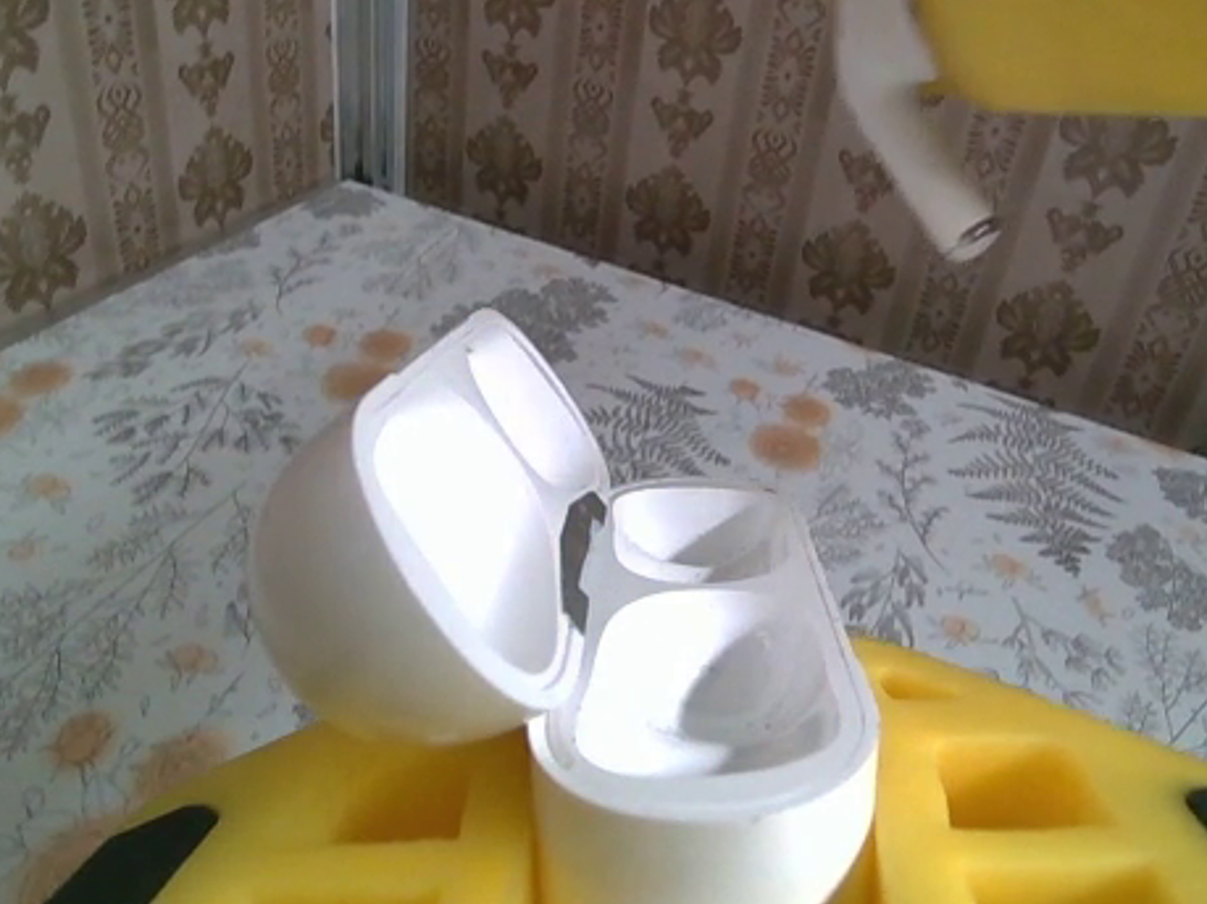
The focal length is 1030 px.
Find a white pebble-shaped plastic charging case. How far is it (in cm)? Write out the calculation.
Position in the image: (440, 600)
Endpoints: (353, 417), (837, 885)
Size in the image = √((837 − 353)² + (885 − 417)²) = 673 px
Real size ≈ 3.7 cm
Distance from the camera = focal length × real size / size in the image = 1030 × 3.7 / 673 = 5.7 cm
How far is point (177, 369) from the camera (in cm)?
55.3
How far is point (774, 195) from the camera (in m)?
0.727
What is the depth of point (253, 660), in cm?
39.9
